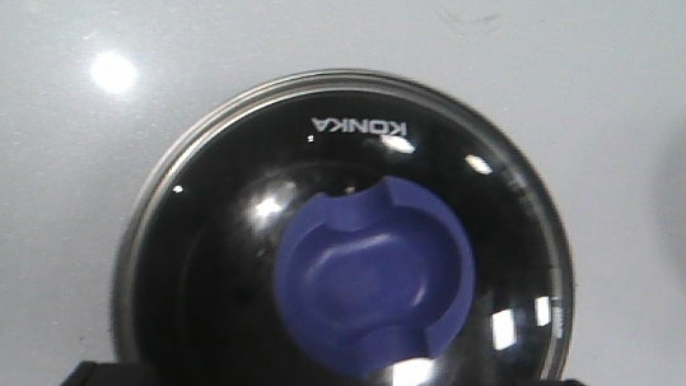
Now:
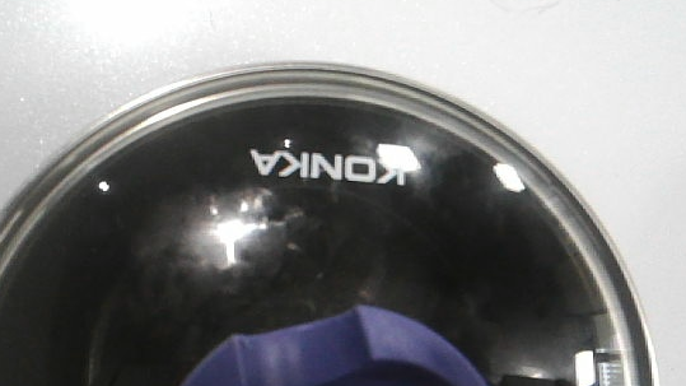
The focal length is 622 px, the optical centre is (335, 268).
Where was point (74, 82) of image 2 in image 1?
[157, 107]
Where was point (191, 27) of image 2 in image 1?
[238, 65]
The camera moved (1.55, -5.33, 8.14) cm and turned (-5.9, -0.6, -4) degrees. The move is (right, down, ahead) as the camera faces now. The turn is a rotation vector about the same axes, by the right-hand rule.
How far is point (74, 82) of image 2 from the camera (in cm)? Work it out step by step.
Match in image 1: (157, 107)
Lens distortion: small
With the camera's turn undone = (157, 107) rotated by (5.9, 0.6, 4) degrees = (172, 25)
Parallax in x = 172 − 74 = 98 px
Pixels from centre = 172 − 335 = -163 px
Depth = (focal length × move right − pixels from centre × move ahead) ÷ parallax = (622 × 1.55 − (-163) × 8.14) ÷ 98 = (964.1 − (-1326.82)) ÷ 98 = 2290.92 ÷ 98 = 23.4 cm
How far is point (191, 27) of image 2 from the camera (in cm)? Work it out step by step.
Match in image 1: (238, 65)
Lens distortion: small
With the camera's turn undone = (238, 65) rotated by (5.9, 0.6, 4) degrees = (258, -15)
Parallax in x = 258 − 191 = 67 px
Pixels from centre = 258 − 335 = -77 px
Depth = (focal length × move right − pixels from centre × move ahead) ÷ parallax = (622 × 1.55 − (-77) × 8.14) ÷ 67 = (964.1 − (-626.78)) ÷ 67 = 1590.88 ÷ 67 = 23.7 cm
